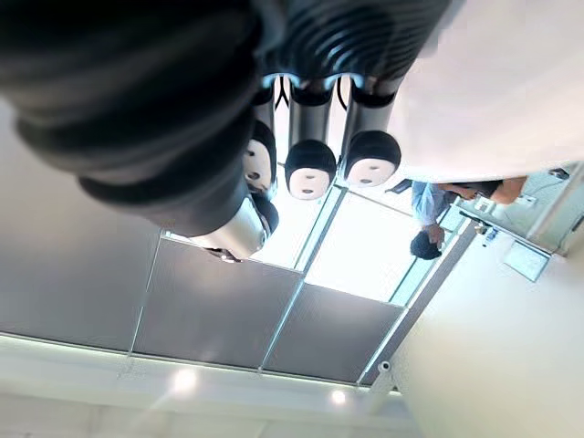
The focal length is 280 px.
* **camera range to point (450, 388):** 2.42 m.
* **lens-to-point (465, 307) distance:** 2.41 m.
* **point (152, 66) distance from viewpoint:** 0.05 m.
* **range to point (194, 167):** 0.07 m.
* **point (54, 349)/point (556, 388) farther from lens:** Point (54, 349).
* **point (516, 278) distance to camera:** 2.11 m.
* **point (194, 167) distance from point (152, 66):** 0.02 m.
